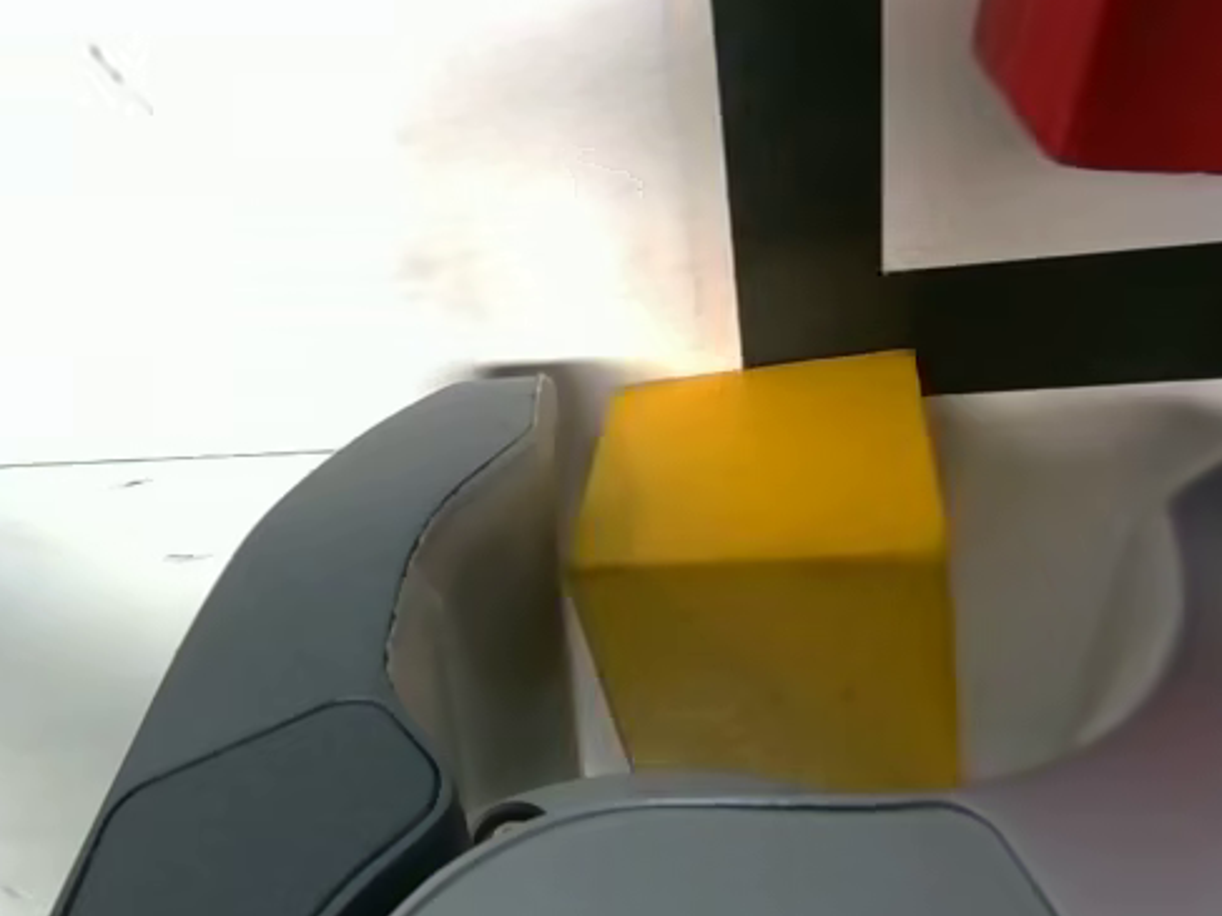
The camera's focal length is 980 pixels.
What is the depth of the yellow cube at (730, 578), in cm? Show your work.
True span ≈ 4.0 cm
Opposite edges: (573, 587), (946, 568)
Span in the image = √((946 − 573)² + (587 − 568)²) = 373 px
Depth = focal length × true span ÷ span in the image = 980 × 4.0 ÷ 373 = 10.5 cm
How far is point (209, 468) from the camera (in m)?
0.162
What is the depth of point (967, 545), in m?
0.142
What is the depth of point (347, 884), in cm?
6.3
